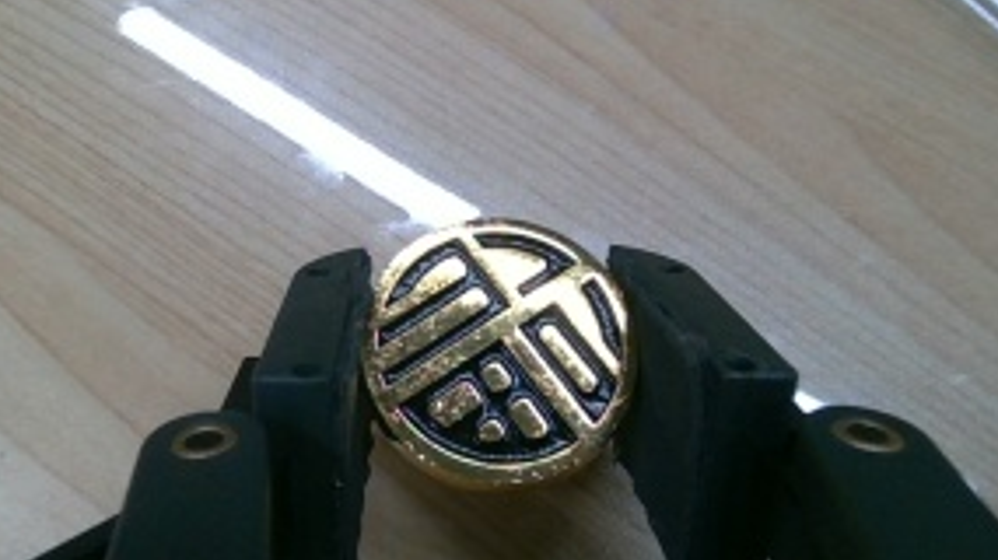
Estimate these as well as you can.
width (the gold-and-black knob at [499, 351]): 2.9cm
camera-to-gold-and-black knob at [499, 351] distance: 8.5cm
